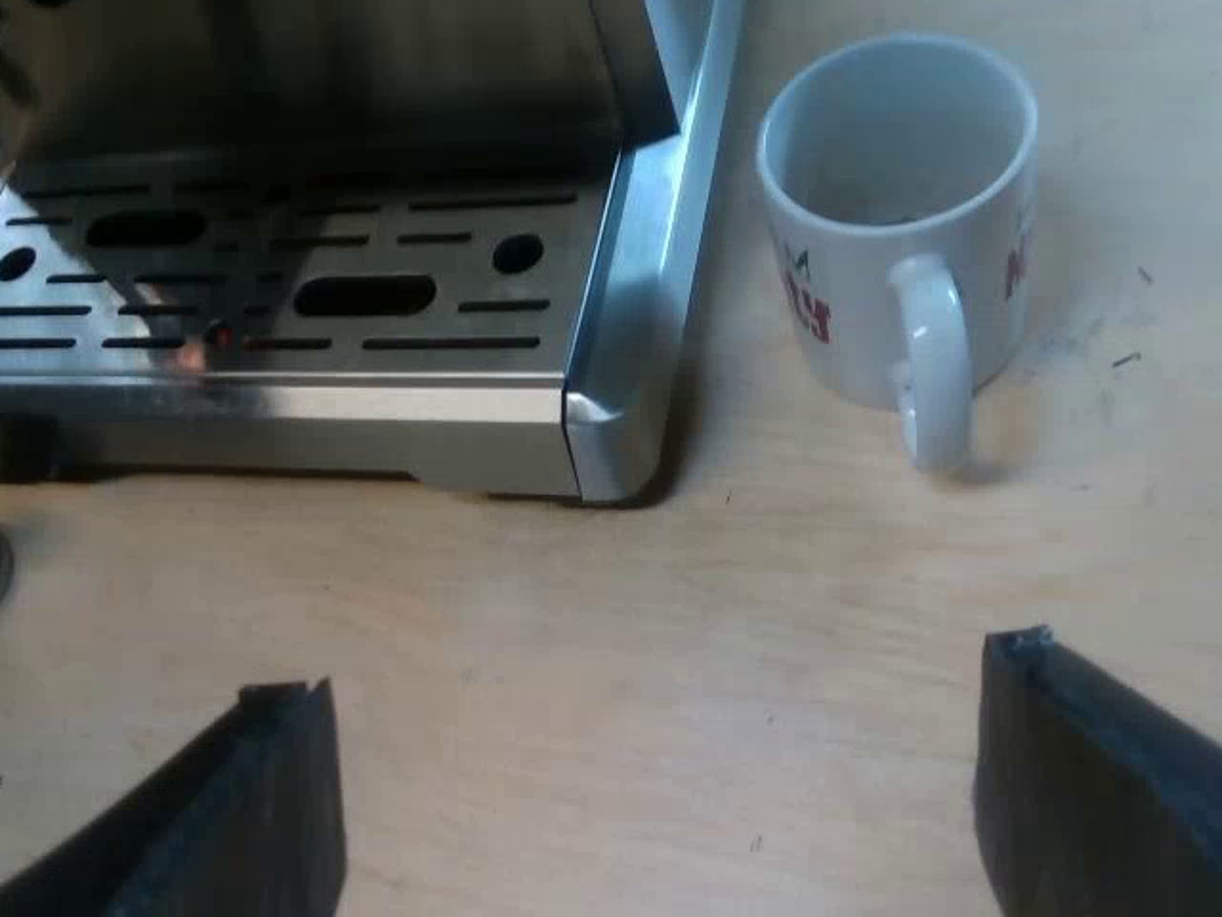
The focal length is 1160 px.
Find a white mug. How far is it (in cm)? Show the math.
Location: (898, 148)
Edge pixels: (776, 247), (1026, 256)
Size in pixels = sqrt((1026 - 776)^2 + (256 - 247)^2) = 250 px
Actual size ≈ 7.8 cm
Distance from the camera = focal length * actual size / size in pixels = 1160 * 7.8 / 250 = 36.2 cm
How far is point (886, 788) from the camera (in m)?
0.349
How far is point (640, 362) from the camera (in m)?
0.388
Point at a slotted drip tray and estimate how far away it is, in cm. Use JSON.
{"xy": [149, 266], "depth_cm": 46.4}
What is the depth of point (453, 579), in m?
0.421
